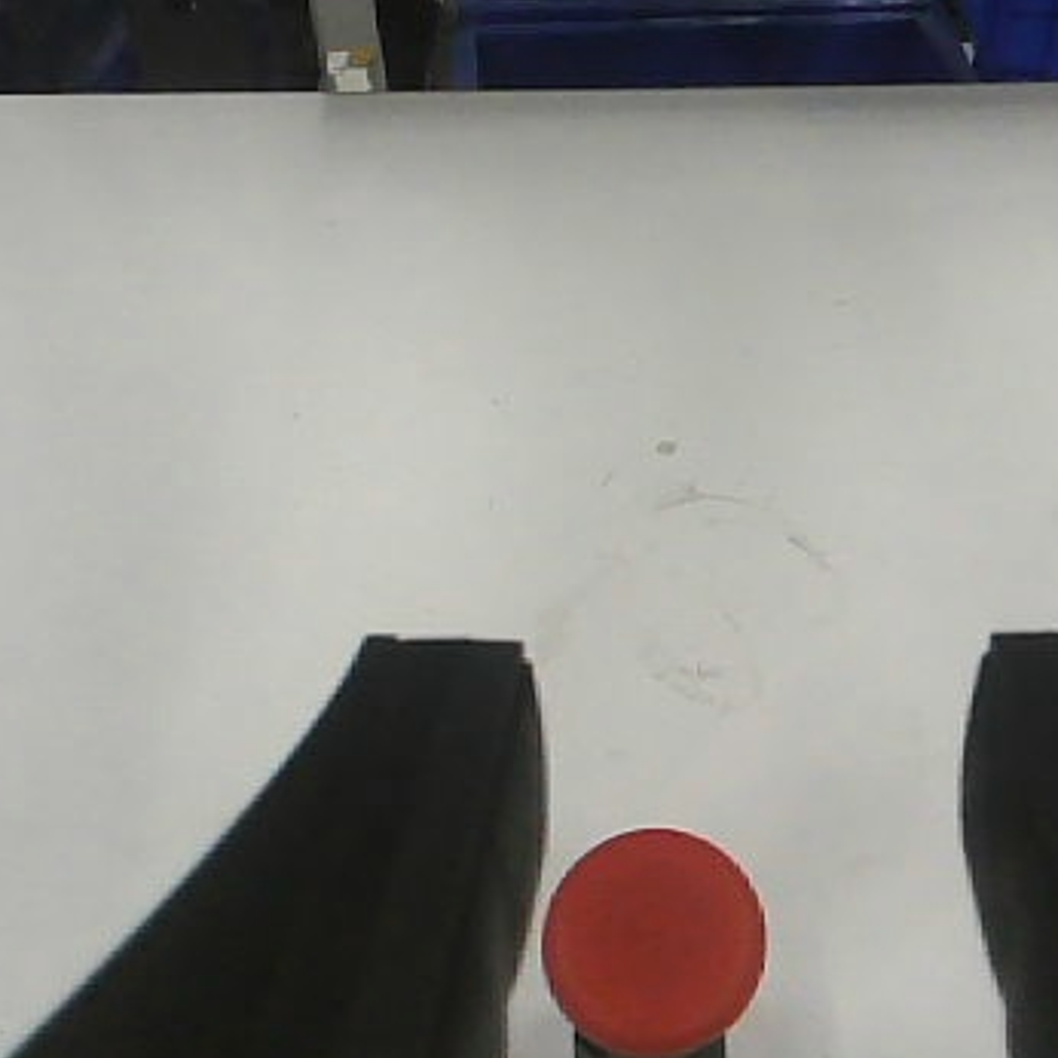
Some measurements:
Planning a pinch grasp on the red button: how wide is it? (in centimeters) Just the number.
3.8
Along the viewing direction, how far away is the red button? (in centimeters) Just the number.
25.9
